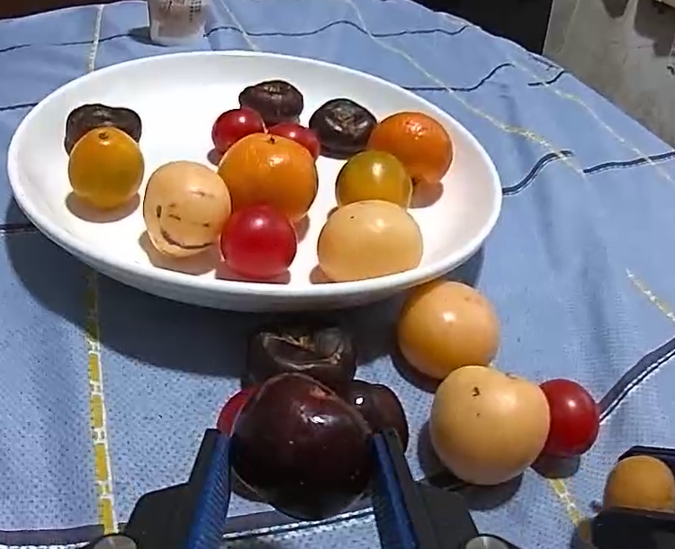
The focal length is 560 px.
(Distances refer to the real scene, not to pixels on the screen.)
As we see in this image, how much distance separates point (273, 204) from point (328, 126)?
0.344 ft

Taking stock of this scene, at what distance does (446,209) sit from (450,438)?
0.498ft

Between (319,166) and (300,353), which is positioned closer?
(300,353)

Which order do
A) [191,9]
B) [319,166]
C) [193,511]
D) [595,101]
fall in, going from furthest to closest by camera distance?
1. [595,101]
2. [191,9]
3. [319,166]
4. [193,511]

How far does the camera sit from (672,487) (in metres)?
0.145

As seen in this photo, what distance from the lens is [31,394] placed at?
176mm

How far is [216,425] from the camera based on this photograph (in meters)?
0.183

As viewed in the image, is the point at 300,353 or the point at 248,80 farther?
the point at 248,80

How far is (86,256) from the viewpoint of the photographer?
184 millimetres

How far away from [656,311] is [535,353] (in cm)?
10.3

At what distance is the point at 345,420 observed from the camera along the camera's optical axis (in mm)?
110

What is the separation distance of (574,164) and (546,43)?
165.0 cm

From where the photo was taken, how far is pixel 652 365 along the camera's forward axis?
0.243m

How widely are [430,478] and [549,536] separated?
0.160ft

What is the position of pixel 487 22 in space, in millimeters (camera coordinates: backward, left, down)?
(-1545, -470, -778)

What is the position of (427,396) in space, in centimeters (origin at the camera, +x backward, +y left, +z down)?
(-20.8, -3.5, 4.7)

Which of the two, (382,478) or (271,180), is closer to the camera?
(382,478)

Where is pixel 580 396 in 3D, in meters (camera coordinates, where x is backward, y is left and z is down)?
(-0.187, -0.090, 0.043)

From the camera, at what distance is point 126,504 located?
5.90 inches

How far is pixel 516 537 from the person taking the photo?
165 millimetres

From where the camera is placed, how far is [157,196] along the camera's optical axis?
0.701 ft

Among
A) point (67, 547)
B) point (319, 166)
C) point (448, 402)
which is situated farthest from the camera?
point (319, 166)

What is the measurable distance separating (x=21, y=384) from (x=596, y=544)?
0.203 m
